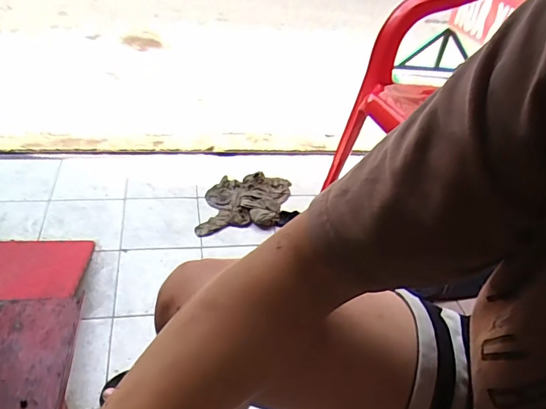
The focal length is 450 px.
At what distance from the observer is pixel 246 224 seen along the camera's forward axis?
47.93 inches

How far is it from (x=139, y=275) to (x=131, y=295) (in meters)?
0.059

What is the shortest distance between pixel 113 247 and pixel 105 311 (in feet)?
0.640

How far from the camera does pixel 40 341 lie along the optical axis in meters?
0.526

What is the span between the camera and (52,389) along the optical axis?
482 millimetres

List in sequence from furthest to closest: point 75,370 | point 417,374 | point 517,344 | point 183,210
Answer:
point 183,210
point 75,370
point 417,374
point 517,344

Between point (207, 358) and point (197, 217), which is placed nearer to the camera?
point (207, 358)

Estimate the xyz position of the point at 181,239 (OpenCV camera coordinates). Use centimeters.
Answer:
(-23.6, 9.0, 115.5)

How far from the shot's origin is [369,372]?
0.381m

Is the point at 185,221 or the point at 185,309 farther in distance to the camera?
the point at 185,221

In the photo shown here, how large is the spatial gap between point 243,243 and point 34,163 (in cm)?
68.6

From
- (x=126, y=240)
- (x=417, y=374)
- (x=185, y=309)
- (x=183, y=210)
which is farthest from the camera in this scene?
(x=183, y=210)

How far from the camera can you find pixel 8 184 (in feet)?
4.036

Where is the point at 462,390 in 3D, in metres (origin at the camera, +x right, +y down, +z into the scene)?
(0.167, 0.165, 0.409)

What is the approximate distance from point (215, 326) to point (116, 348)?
0.689 metres

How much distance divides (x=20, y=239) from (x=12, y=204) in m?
0.136

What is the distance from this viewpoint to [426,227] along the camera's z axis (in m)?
0.264

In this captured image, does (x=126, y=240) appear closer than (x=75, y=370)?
No

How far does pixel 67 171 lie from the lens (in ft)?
4.233

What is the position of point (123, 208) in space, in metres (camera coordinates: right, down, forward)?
(-0.409, 0.011, 1.213)

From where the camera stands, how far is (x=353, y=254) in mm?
291

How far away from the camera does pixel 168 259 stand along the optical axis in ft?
3.603

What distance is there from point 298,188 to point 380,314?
101.1 centimetres
